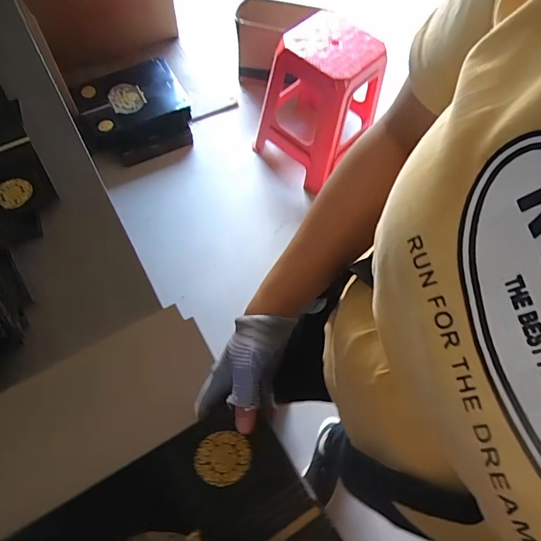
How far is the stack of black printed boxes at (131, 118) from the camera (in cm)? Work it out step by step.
Endpoints: (81, 134), (187, 95)
Real size ~ 43.5 cm
Size in pixels = sqrt((187 - 81)**2 + (134 - 95)**2) = 113 px
Focal length ~ 390 px
Depth = focal length * real size / size in pixels = 390 * 43.5 / 113 = 150.1 cm
